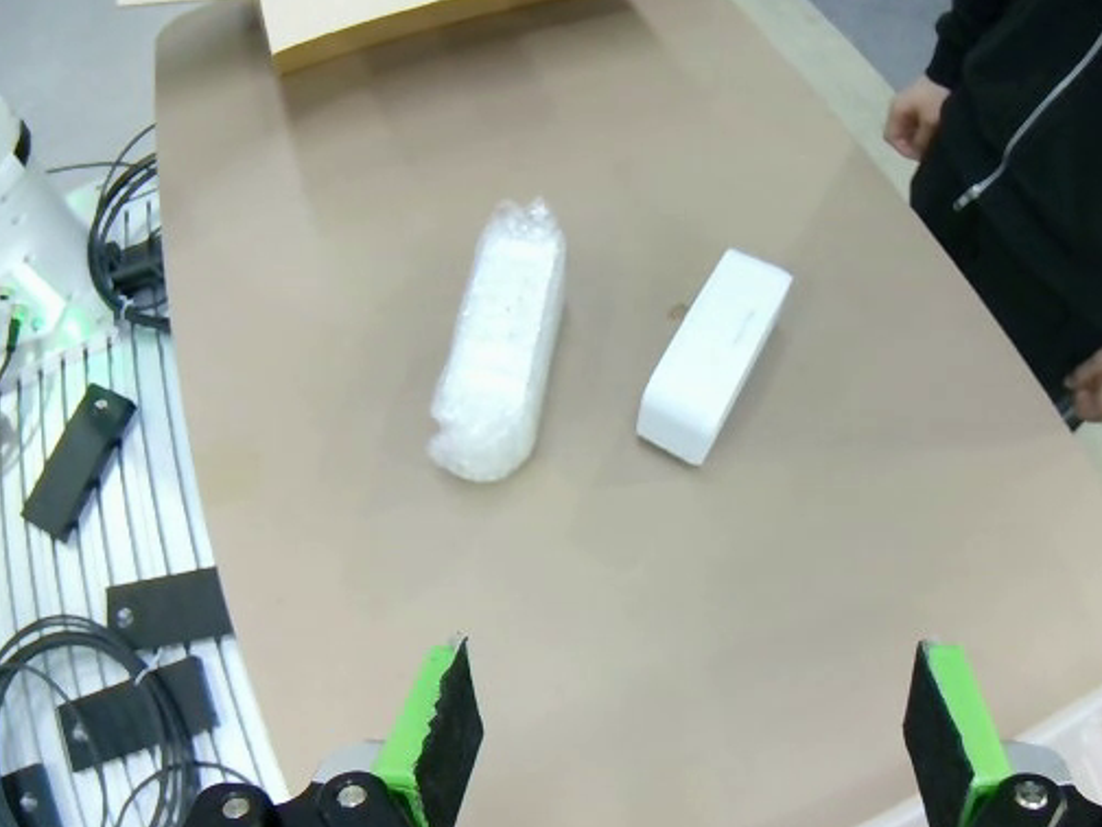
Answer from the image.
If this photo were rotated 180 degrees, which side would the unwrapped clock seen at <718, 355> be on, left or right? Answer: left
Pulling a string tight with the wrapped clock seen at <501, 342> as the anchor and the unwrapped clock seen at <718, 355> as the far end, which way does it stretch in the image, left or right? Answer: right
